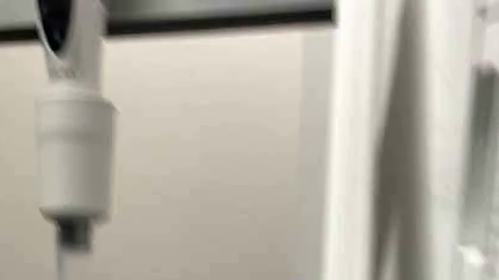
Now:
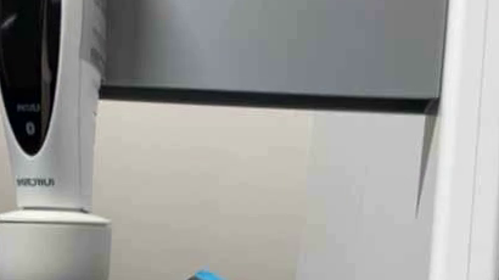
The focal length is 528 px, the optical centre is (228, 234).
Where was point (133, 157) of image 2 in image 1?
[156, 159]
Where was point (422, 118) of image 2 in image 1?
[334, 26]
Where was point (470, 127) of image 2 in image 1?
[355, 18]
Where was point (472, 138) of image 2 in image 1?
[357, 25]
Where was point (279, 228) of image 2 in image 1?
[290, 213]
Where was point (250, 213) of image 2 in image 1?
[263, 202]
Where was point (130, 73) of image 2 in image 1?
[126, 13]
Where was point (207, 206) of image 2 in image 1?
[224, 198]
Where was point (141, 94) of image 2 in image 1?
[135, 28]
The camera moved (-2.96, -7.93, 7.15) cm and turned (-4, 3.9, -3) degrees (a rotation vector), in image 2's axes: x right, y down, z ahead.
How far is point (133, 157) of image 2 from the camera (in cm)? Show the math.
In image 1: (156, 159)
Lens distortion: small
With the camera's turn undone = (156, 159) rotated by (4, -3.9, 3) degrees = (123, 115)
Parallax in y = 115 - 157 = -42 px
Pixels from centre = 115 - 234 = -119 px
Depth = (focal length × move down - pixels from centre × move ahead) / parallax = (528 × (-7.93) - (-119) × 7.15) / (-42) = (-4187.04 - (-850.85)) / (-42) = -3336.19 / (-42) = 79.4 cm
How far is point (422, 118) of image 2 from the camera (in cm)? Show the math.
In image 1: (334, 26)
Lens distortion: small
With the camera's turn undone = (334, 26) rotated by (4, -3.9, 3) degrees = (312, -10)
Parallax in y = -10 - 118 = -128 px
Pixels from centre = -10 - 234 = -244 px
Depth = (focal length × move down - pixels from centre × move ahead) / parallax = (528 × (-7.93) - (-244) × 7.15) / (-128) = (-4187.04 - (-1744.6)) / (-128) = -2442.44 / (-128) = 19.1 cm
